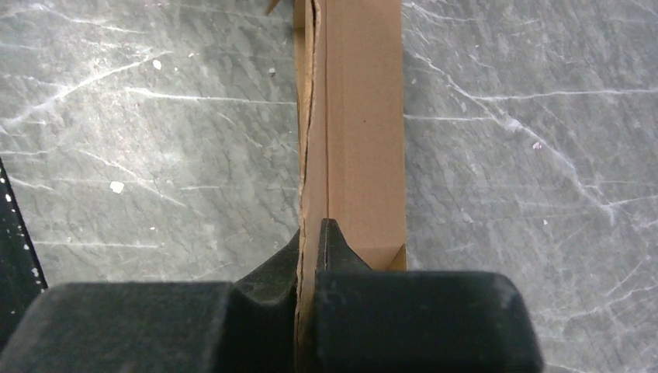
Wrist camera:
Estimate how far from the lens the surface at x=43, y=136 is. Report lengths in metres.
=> About 0.266m.
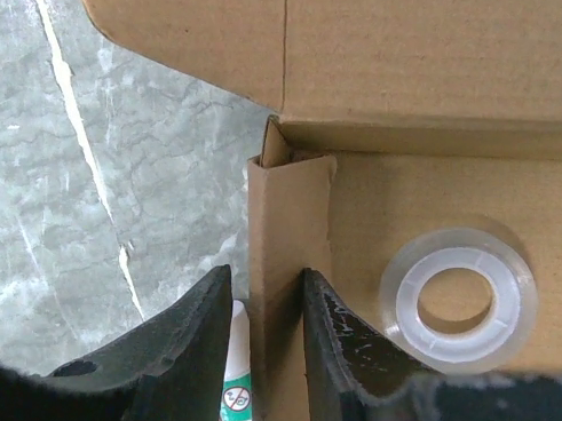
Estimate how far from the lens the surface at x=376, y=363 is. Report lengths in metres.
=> About 0.077m.
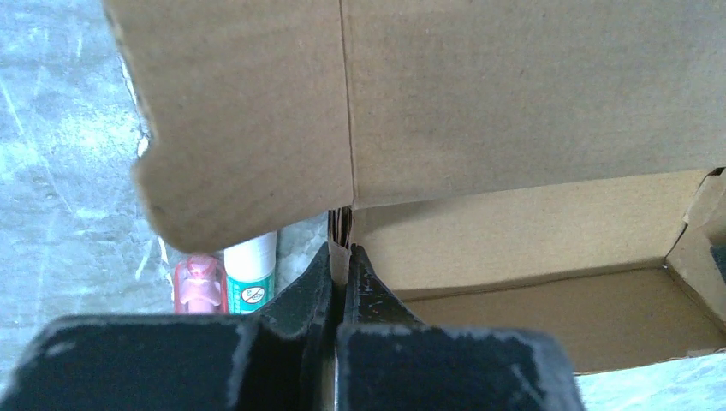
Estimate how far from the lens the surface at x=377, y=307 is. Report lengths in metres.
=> About 0.083m.
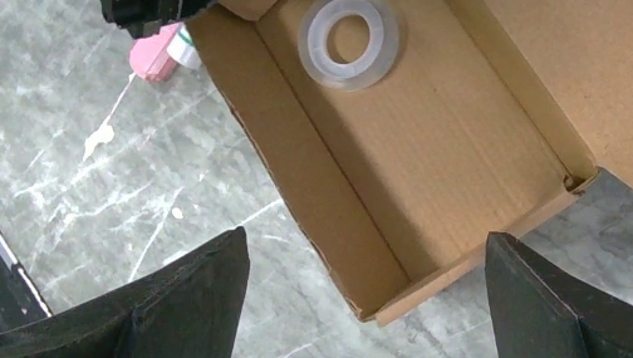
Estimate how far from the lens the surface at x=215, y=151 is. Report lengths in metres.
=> About 0.323m.
